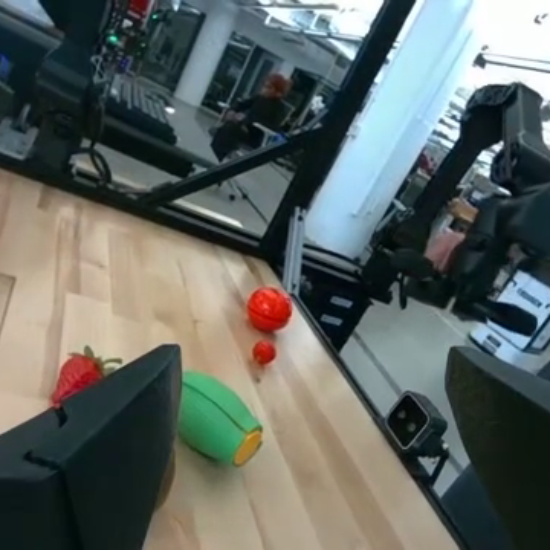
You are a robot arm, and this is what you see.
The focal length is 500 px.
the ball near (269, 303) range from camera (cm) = 59.5
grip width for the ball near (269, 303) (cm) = 5.4
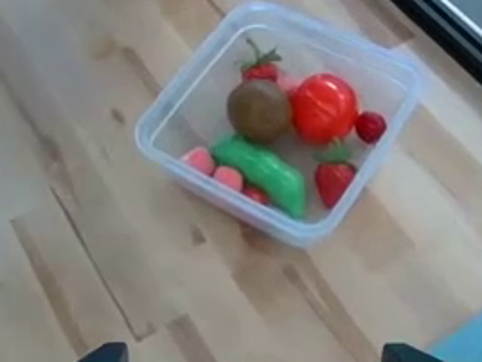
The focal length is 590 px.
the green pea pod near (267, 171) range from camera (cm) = 45.0
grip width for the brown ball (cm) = 5.0
